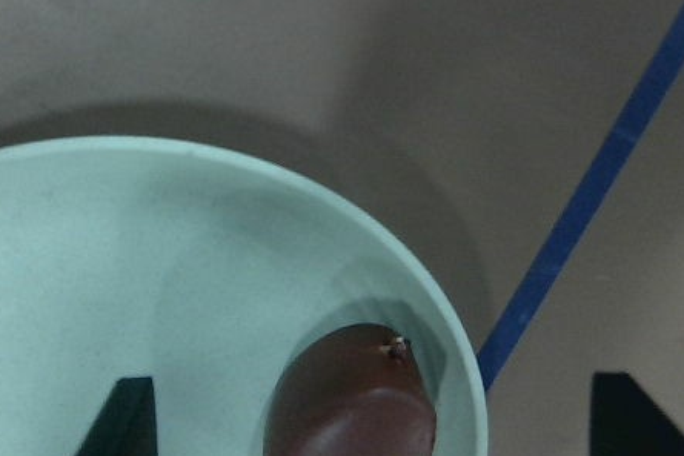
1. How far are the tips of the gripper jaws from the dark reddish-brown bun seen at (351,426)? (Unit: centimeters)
2.2
